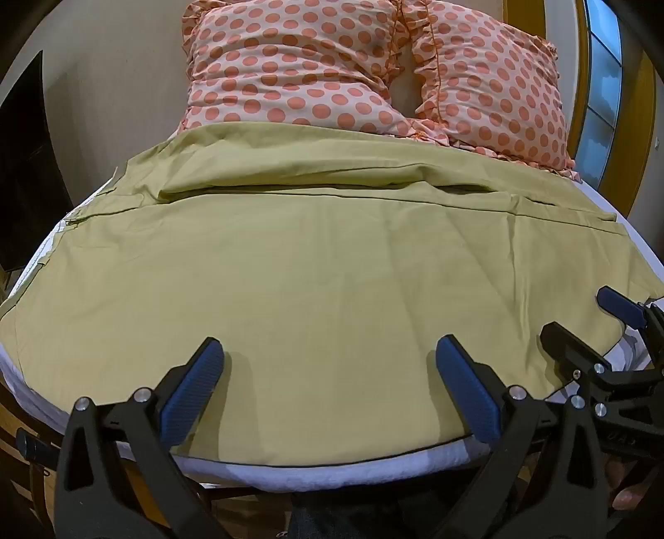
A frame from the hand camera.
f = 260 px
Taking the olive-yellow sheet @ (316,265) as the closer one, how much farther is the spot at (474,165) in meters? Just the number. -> 0.118
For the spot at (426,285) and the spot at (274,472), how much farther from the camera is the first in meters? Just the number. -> 0.069
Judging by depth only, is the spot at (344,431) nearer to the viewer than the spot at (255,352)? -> yes
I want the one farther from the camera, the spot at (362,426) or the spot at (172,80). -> spot at (172,80)
